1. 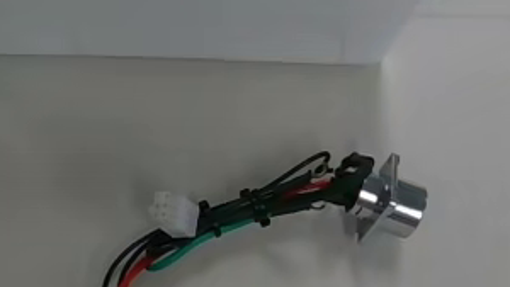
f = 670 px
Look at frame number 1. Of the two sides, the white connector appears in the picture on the left.
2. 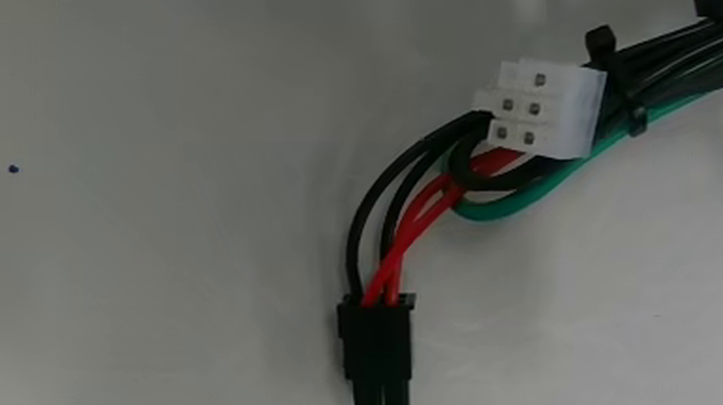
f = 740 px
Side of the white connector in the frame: right.
